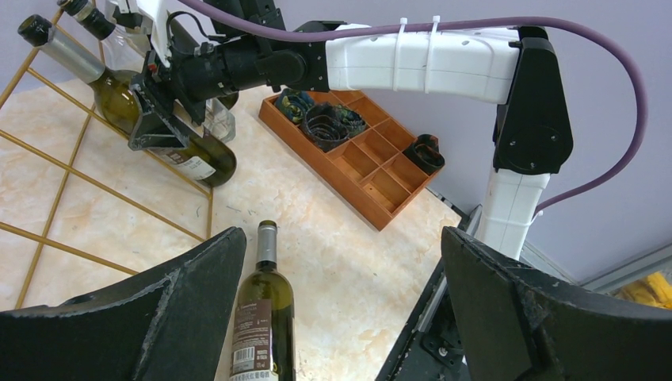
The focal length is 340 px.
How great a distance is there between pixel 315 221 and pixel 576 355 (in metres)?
0.553

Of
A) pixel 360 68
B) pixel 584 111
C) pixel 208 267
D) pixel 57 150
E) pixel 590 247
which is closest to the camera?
pixel 208 267

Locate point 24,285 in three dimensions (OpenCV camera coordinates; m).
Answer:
(-0.362, 0.108, 0.387)

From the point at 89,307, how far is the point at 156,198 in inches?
20.02

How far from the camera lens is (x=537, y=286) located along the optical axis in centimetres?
8.3

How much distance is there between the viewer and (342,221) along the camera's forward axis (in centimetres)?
63.5

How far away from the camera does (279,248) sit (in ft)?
1.797

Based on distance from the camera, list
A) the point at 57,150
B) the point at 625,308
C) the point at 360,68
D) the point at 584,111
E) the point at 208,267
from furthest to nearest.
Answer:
the point at 584,111 > the point at 57,150 > the point at 360,68 > the point at 208,267 > the point at 625,308

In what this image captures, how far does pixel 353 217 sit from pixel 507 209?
30.7 cm

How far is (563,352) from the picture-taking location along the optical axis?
0.220 ft

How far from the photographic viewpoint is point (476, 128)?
74.0 centimetres

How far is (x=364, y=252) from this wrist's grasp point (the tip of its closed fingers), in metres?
0.472

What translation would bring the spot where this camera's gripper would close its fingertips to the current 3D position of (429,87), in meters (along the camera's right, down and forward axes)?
(0.088, -0.121, 0.190)

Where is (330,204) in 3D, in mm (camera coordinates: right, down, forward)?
(-20, 26, 649)

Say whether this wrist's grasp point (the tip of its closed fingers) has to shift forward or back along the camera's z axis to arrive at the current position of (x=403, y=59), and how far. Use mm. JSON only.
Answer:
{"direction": "forward", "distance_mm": 182}

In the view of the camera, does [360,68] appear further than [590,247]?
No

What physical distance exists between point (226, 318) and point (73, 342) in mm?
74

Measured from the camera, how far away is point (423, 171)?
0.748 m

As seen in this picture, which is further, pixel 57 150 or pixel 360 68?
pixel 57 150

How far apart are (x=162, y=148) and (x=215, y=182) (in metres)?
0.115

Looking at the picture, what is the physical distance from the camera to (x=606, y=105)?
0.597 metres

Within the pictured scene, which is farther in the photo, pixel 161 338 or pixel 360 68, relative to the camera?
pixel 360 68

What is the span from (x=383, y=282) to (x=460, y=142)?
382 mm

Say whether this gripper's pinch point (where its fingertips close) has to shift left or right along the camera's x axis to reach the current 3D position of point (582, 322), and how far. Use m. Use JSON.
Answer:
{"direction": "right", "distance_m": 0.044}

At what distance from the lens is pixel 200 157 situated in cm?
49.1

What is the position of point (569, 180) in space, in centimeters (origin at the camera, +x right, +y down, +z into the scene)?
(46.3, -2.0, 68.9)

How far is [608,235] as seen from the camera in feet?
2.301
